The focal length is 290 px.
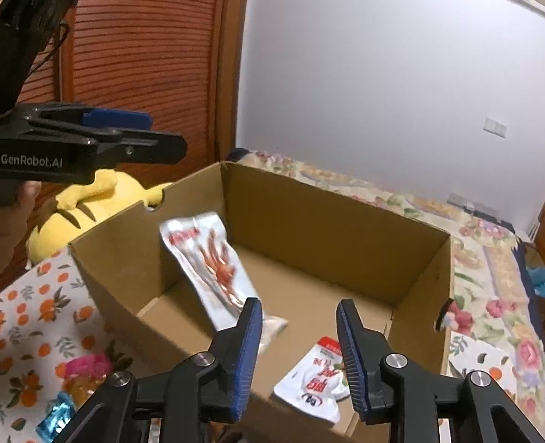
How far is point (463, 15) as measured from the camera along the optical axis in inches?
45.09

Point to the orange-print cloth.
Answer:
(10, 333)

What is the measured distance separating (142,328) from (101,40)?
89.4 cm

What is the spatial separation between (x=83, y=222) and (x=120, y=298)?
16.47 inches

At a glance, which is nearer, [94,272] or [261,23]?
[94,272]

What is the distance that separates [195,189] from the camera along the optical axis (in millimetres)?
344

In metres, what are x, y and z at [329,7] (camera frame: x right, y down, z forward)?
(0.356, -1.507, 1.553)

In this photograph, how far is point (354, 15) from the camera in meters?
1.507

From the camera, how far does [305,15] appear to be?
165.7cm

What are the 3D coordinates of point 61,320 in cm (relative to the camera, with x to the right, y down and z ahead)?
(-27.1, 12.0, 27.1)

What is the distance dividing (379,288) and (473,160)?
1.820 meters

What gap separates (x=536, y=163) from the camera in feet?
4.248

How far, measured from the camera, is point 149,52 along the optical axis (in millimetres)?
809

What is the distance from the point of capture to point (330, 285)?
36.2 centimetres

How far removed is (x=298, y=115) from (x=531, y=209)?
1.942 meters

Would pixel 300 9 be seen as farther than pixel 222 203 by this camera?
Yes

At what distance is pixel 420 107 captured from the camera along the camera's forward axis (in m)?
1.613

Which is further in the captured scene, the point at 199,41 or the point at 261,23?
the point at 261,23
